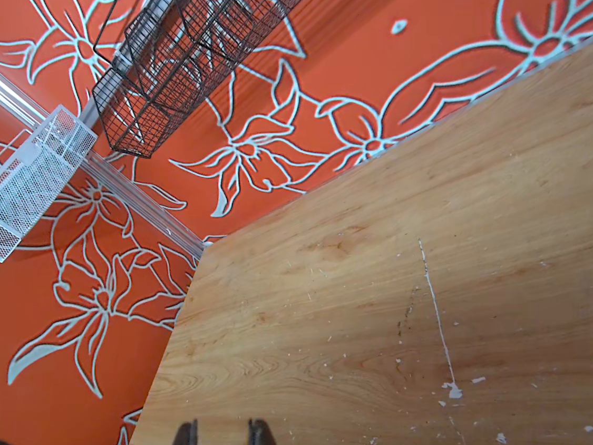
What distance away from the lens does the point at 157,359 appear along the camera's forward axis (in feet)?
2.419

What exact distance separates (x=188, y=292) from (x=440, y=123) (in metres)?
0.582

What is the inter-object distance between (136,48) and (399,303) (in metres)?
0.518

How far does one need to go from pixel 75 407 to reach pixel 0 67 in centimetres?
64.6

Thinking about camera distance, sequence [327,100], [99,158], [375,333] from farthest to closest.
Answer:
[99,158]
[327,100]
[375,333]

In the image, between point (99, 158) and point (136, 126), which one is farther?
point (99, 158)

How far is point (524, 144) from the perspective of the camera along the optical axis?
1.468 ft

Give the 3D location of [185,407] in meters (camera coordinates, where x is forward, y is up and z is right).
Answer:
(0.547, -0.285, -0.184)

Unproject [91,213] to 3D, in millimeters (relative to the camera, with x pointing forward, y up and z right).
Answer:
(724, 20, -462)

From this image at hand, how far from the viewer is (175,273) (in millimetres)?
846

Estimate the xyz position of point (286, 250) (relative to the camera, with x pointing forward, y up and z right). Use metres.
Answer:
(0.633, -0.046, -0.024)

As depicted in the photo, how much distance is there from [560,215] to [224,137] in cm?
50.5

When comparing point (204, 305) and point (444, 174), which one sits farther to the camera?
point (204, 305)

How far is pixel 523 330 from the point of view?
330 millimetres

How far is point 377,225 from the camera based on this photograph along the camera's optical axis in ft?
1.701

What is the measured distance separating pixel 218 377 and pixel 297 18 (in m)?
0.515

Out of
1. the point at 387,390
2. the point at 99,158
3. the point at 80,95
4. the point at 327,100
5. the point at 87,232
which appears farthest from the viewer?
the point at 99,158

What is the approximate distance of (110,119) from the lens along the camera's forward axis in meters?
0.649

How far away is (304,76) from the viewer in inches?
22.88

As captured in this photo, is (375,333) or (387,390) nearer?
(387,390)

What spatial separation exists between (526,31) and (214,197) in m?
0.567

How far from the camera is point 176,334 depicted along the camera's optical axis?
717 millimetres

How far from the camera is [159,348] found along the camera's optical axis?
0.747 m
